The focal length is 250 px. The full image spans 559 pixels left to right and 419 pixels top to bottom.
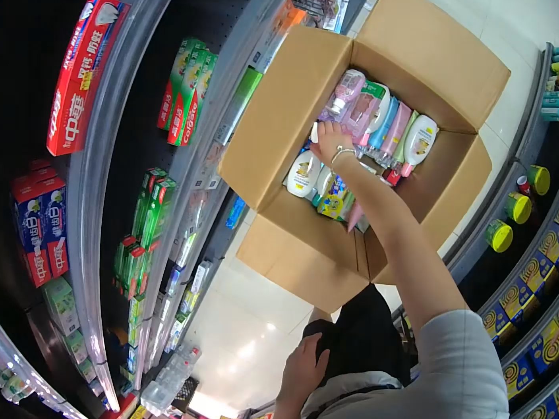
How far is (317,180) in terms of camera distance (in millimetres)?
675

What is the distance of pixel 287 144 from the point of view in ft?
1.450

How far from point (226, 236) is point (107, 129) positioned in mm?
1062

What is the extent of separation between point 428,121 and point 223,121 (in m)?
0.560

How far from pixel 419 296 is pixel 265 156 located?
35.5 centimetres

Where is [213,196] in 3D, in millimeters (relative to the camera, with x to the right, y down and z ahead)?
(-237, -45, 865)

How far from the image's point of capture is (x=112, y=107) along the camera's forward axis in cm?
22.9

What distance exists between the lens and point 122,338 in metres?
0.849

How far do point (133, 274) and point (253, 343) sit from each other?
554.2 cm

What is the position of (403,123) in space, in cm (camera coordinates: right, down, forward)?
(32.8, -22.4, 55.6)

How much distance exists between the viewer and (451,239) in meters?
1.109

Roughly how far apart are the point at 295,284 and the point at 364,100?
0.476 m

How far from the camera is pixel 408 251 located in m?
0.270

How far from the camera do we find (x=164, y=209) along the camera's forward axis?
54.8cm

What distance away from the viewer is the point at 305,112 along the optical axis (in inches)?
16.35

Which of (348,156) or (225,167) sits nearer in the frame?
(348,156)

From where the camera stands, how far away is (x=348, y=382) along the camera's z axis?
1.297 ft

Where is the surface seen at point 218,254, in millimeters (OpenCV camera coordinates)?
(-345, 255, 1346)

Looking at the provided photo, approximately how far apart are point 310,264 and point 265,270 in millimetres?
118
